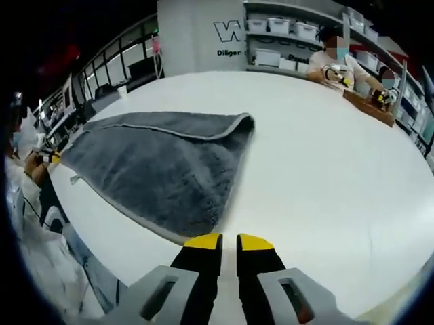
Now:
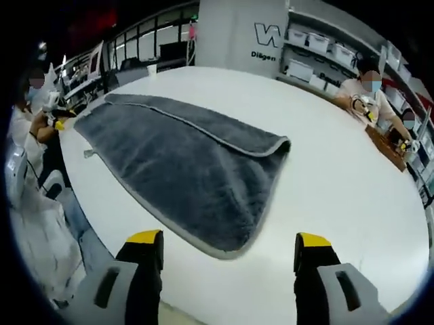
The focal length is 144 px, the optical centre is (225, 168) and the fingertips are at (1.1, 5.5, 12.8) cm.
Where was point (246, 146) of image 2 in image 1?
[206, 132]
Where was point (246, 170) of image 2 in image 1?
[209, 155]
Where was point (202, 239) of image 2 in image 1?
[171, 229]
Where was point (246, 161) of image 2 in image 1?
[209, 147]
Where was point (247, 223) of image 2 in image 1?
[212, 204]
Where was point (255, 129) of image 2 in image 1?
[217, 116]
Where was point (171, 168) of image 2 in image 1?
[141, 170]
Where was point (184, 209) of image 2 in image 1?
[153, 204]
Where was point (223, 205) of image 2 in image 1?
[188, 192]
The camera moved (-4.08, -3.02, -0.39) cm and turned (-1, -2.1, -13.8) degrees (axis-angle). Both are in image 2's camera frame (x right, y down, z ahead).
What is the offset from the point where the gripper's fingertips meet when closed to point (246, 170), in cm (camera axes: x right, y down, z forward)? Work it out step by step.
Same point in image 1: (209, 155)
Lens distortion: small
Corrected for the turn = (209, 155) rotated by (1, 2.1, 13.8) degrees = (218, 150)
Disparity in x = 218 - 246 = -28 px
Pixels from centre = 218 - 225 = -7 px
Depth = (focal length * move right - pixels from centre * move ahead) / disparity = (144 * (-4.08) - (-7) * (-0.39)) / (-28) = (-587.52 - 2.73) / (-28) = -590.25 / (-28) = 21.1 cm
Right of the camera = (x - centre x) * depth / focal length = (246 - 225) * 21.1 / 144 = 3.1 cm
Down from the camera = (y - centre y) * depth / focal length = (170 - 168) * 21.1 / 144 = 0.3 cm
From the fingertips = (right, down, depth) - fingertips = (3.1, 0.3, 21.1) - (1.1, 5.5, 12.8) = (2.0, -5.2, 8.3) cm
Between the fingers? no
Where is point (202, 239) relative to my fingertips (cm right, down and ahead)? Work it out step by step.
Same point in image 1: (171, 229)
Lens distortion: too large to triangulate
Depth by eye ~ 14.1 cm
Right of the camera ~ -2.5 cm
Down from the camera ~ 7.7 cm
From the fingertips = (right, down, depth) - fingertips = (-2.5, 7.7, 14.1) - (1.1, 5.5, 12.8) = (-3.6, 2.2, 1.3) cm
Between the fingers? no
